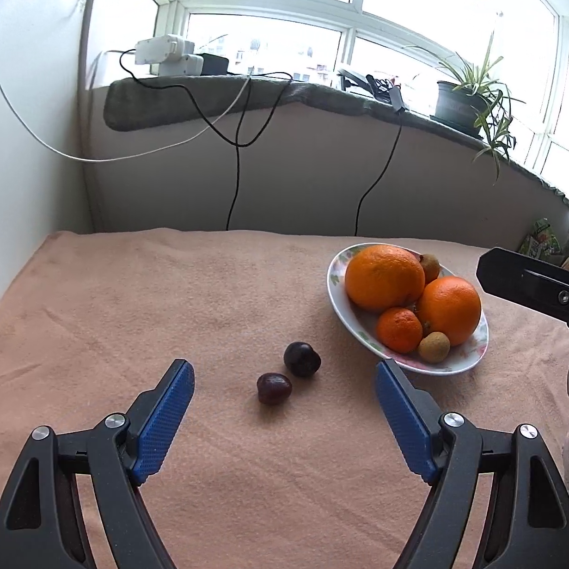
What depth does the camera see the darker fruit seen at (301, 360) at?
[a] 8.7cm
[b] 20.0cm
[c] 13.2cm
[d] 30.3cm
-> b
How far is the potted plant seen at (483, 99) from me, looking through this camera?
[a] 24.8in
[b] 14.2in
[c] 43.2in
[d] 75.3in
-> b
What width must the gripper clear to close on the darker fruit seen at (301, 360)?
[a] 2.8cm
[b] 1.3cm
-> a
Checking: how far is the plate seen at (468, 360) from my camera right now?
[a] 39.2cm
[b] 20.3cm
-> b
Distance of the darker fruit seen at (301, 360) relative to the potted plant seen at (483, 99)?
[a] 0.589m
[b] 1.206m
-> a
